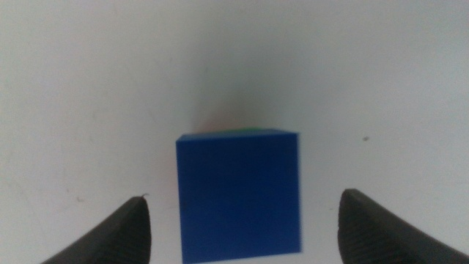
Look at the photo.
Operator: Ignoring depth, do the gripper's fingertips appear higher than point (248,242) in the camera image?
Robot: Yes
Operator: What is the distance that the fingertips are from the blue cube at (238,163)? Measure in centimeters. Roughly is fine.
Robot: About 3 centimeters
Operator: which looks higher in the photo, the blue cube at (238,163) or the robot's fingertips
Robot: The blue cube at (238,163)
